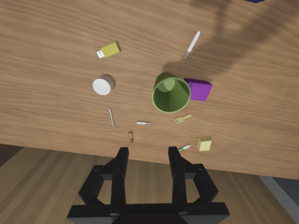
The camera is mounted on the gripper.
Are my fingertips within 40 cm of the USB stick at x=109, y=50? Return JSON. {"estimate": true}
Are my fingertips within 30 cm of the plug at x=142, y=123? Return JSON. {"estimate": true}
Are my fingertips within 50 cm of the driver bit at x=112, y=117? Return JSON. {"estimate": true}
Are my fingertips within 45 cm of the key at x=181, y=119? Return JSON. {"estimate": true}
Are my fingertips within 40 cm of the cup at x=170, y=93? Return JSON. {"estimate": true}
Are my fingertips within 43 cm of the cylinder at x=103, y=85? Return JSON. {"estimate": true}
